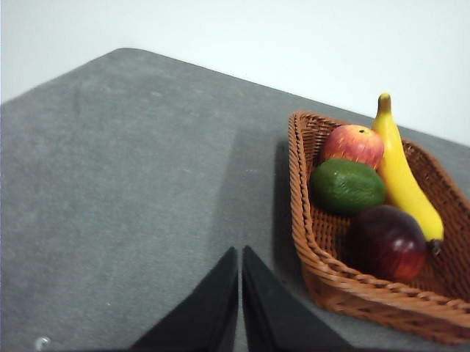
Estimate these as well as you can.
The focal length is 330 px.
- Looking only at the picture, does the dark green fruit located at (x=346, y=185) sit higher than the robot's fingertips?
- Yes.
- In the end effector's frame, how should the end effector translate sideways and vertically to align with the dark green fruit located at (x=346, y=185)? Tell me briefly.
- Go 10.3 centimeters right and 5.1 centimeters down.
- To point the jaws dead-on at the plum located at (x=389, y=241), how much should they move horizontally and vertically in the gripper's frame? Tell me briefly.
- You'd move 11.5 centimeters right and 6.7 centimeters down.
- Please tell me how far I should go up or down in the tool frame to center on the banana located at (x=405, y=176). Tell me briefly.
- It's 6.1 centimeters down in the gripper's frame.
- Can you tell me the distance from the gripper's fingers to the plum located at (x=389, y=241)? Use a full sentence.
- The distance separating the plum located at (x=389, y=241) from the fingertips is 18.0 centimeters.
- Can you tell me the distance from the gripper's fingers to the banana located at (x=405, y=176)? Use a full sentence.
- The distance separating the banana located at (x=405, y=176) from the fingertips is 31.5 centimeters.
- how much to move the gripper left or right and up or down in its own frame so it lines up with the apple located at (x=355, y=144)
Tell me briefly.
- You'd move 12.7 centimeters right and 2.7 centimeters down.
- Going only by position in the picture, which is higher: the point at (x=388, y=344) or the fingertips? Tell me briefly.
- In the picture, the fingertips appear higher than the point at (x=388, y=344).
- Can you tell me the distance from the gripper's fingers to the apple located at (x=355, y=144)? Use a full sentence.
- The distance separating the apple located at (x=355, y=144) from the fingertips is 28.8 centimeters.
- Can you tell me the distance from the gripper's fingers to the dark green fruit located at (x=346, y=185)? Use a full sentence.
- The distance separating the dark green fruit located at (x=346, y=185) from the fingertips is 22.9 centimeters.
